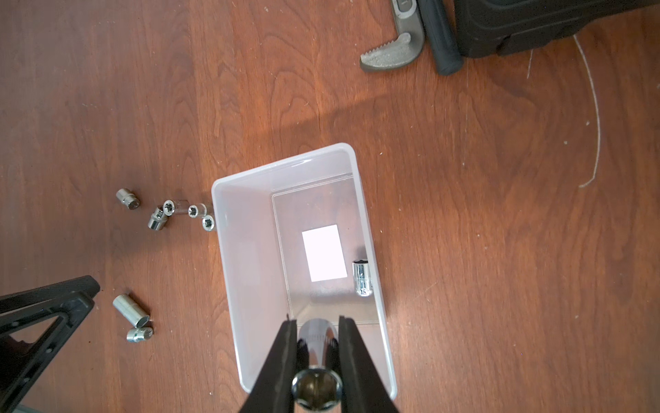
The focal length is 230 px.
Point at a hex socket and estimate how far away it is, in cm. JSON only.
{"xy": [124, 304], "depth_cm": 28.8}
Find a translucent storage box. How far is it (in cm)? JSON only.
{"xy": [296, 195], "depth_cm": 22.5}
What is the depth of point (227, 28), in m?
0.255
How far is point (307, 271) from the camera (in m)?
0.223
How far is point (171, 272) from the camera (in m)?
0.280
